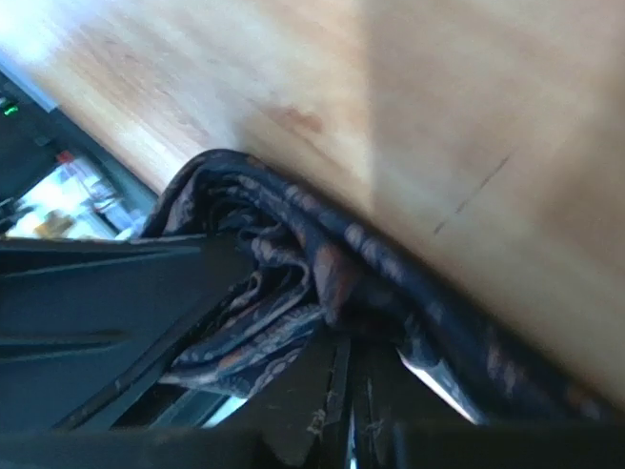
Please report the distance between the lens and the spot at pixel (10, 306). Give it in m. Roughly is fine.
Around 0.15 metres
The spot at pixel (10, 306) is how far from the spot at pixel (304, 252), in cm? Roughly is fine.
Around 7 centimetres
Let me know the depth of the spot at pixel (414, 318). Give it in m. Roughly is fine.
Around 0.12 metres
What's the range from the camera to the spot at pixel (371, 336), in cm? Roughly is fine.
Around 12 centimetres
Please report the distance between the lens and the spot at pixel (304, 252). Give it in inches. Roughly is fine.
Around 5 inches
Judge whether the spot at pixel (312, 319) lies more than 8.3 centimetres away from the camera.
Yes
